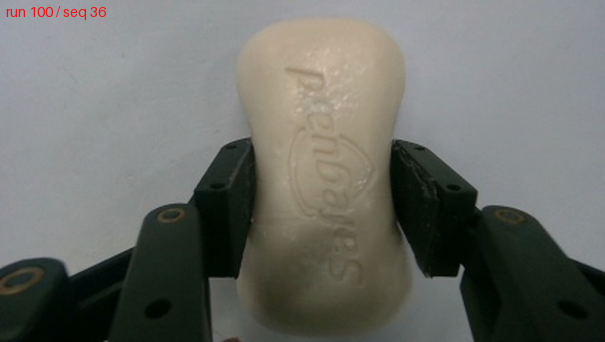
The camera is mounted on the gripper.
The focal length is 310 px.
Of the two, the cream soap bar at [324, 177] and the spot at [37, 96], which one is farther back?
The more distant is the spot at [37, 96].

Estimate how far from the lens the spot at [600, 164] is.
I'd estimate 117 millimeters.

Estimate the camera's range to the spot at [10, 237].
109 millimeters.

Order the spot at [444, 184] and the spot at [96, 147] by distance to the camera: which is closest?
The spot at [444, 184], it seems.

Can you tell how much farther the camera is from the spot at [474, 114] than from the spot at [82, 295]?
Roughly 55 millimeters.

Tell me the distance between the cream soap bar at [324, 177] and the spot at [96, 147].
My estimate is 87 millimeters.

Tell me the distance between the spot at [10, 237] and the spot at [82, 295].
They're about 75 millimeters apart.

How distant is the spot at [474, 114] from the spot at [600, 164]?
They're about 52 millimeters apart.

